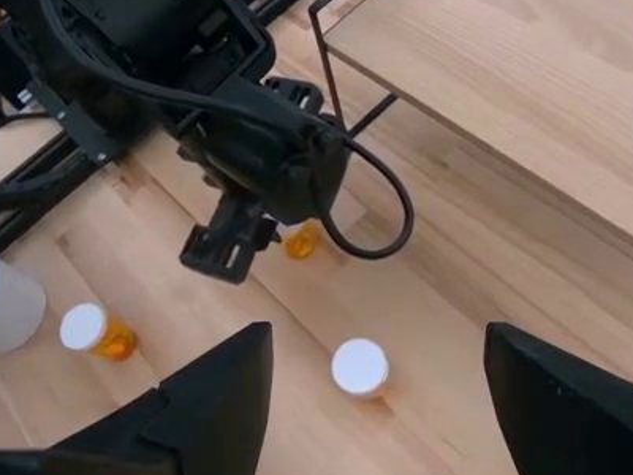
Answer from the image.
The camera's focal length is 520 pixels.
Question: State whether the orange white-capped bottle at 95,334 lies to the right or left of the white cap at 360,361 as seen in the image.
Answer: left

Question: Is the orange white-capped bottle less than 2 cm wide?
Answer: No

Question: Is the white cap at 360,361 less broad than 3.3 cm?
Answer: No

